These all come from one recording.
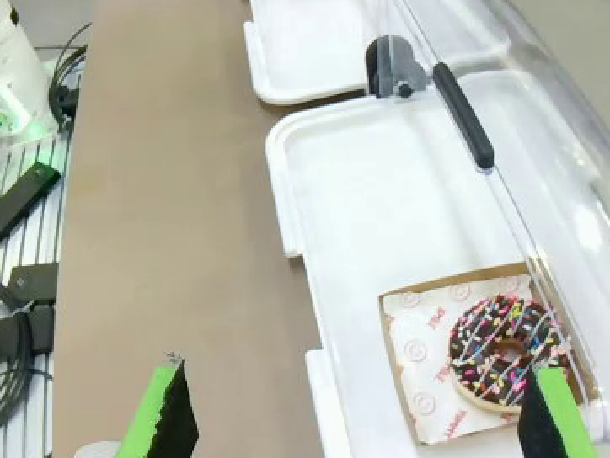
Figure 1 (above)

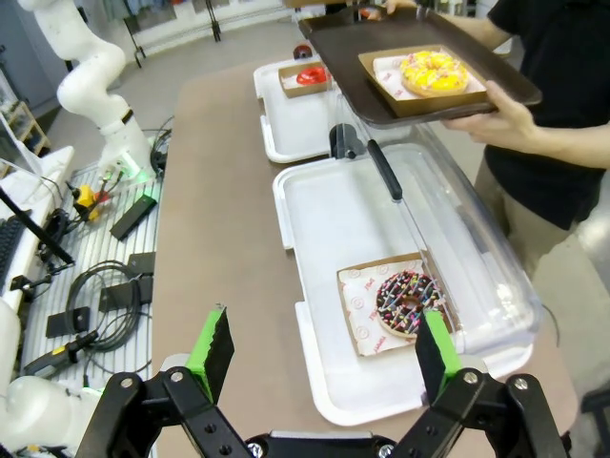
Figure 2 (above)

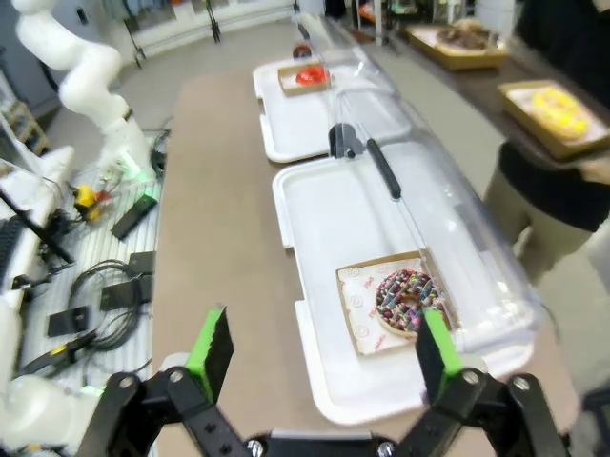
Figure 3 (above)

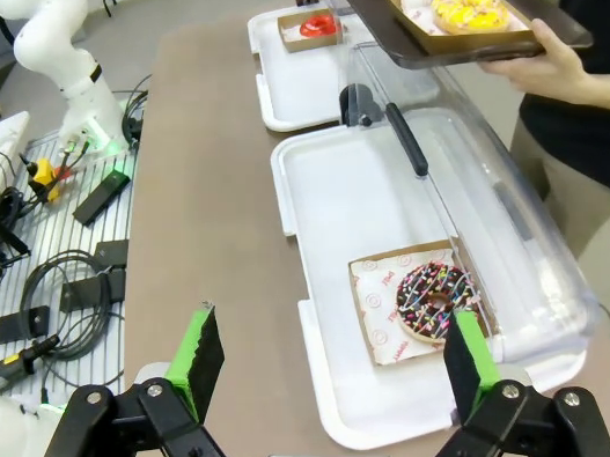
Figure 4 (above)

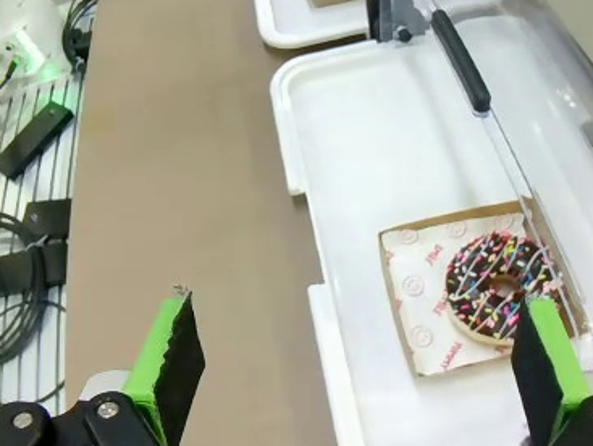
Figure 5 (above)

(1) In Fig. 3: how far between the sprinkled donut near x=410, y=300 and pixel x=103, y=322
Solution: 66.1 cm.
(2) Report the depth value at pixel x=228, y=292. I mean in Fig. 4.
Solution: 53.4 cm.
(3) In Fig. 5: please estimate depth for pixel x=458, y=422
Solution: 41.7 cm.
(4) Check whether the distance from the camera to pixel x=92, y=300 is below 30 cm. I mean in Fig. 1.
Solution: No.
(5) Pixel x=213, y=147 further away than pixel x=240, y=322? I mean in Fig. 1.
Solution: Yes.
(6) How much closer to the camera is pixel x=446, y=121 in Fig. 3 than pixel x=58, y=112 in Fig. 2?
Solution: 92.0 cm.
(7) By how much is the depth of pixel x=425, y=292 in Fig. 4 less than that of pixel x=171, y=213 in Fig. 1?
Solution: 18.5 cm.
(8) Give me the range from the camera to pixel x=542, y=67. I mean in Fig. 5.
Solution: 37.2 cm.
